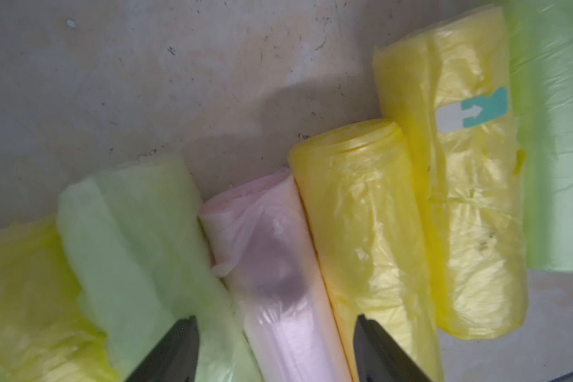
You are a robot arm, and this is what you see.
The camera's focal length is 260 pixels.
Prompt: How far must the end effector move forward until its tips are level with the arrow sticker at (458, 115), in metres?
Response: About 0.036 metres

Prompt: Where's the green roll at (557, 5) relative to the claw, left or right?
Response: Right

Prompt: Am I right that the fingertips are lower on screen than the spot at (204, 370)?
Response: No

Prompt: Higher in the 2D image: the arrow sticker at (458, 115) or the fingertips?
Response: The arrow sticker at (458, 115)

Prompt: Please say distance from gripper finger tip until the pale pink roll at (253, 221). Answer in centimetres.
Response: About 3.7 centimetres

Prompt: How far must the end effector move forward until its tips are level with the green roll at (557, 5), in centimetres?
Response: About 5.1 centimetres

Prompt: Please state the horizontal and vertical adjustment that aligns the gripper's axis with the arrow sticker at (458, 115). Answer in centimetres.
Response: Right 7.1 centimetres, then up 6.3 centimetres

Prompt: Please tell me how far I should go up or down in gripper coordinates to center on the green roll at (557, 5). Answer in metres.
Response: Up 0.098 metres

